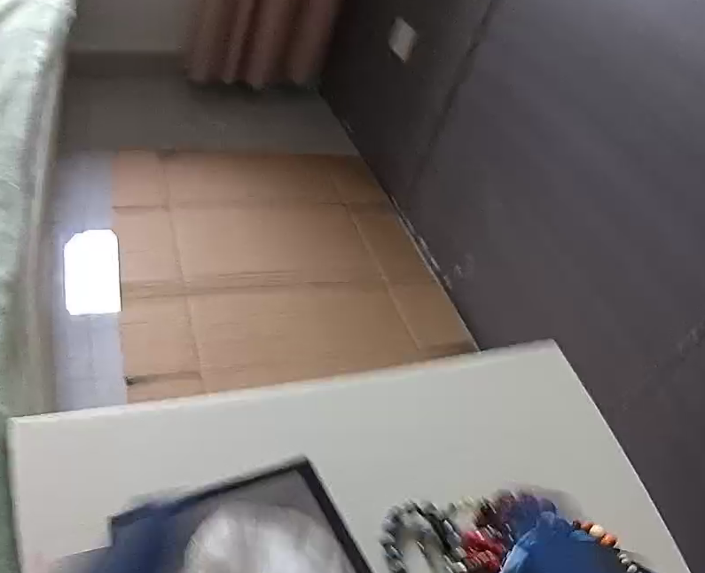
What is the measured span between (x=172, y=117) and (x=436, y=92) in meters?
0.727

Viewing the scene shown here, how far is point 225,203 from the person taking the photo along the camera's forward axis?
121.9cm

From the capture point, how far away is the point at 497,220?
3.504 feet

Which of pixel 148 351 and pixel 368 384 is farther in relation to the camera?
pixel 148 351

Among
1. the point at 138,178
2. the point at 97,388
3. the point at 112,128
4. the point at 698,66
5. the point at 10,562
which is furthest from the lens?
the point at 112,128

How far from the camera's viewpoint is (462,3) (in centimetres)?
110.9

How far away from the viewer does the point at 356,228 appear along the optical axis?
129.4cm

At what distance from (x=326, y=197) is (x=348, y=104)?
42.3cm

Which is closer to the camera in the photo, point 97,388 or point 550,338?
point 97,388

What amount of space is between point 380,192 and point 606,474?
44.61 inches

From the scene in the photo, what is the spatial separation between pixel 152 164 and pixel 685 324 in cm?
117.7

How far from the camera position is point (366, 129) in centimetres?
151.8

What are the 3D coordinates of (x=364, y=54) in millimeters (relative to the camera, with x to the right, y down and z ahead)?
(37, -687, 1510)

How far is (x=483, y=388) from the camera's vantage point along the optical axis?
41.6 cm

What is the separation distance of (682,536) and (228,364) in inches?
31.57

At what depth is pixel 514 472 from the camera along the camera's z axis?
366 millimetres

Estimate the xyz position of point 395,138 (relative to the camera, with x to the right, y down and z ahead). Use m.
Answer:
(0.110, -0.387, 1.388)

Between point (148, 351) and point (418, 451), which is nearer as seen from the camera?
point (418, 451)

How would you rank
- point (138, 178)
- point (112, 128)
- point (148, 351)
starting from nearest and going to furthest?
point (148, 351) → point (138, 178) → point (112, 128)

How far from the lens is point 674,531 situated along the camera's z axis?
676 mm

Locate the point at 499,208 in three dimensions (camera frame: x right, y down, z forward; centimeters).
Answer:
(29.2, -16.1, 105.7)

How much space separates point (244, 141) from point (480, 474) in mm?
1266

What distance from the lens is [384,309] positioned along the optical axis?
1.119 m
